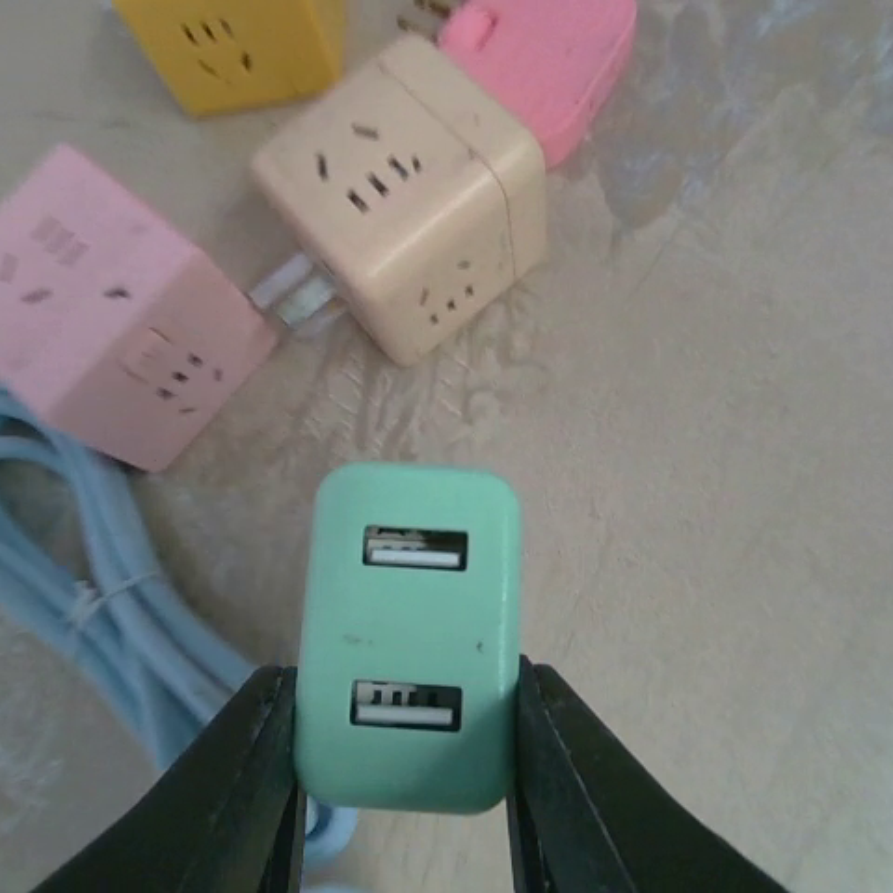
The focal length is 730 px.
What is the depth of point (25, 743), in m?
0.217
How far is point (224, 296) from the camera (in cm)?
19.7
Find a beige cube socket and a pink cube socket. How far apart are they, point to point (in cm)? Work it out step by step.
Beige cube socket: pixel (404, 181), depth ≈ 17.4 cm
Pink cube socket: pixel (90, 307), depth ≈ 18.0 cm
Gap in the image plane ≈ 8.3 cm
Depth gap = 18.0 - 17.4 = 0.6 cm
Total distance = √(gap in the image plane² + depth gap²) = √(8.3² + 0.6²) = 8.3 cm
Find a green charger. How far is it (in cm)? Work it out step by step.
Pixel: (408, 652)
Edges: (401, 810), (416, 466)
Span in the image = √((416 - 401)² + (810 - 466)²) = 344 px
True span ≈ 3.9 cm
Distance from the camera = focal length · true span / span in the image = 730 · 3.9 / 344 = 8.3 cm
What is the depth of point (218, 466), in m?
0.228
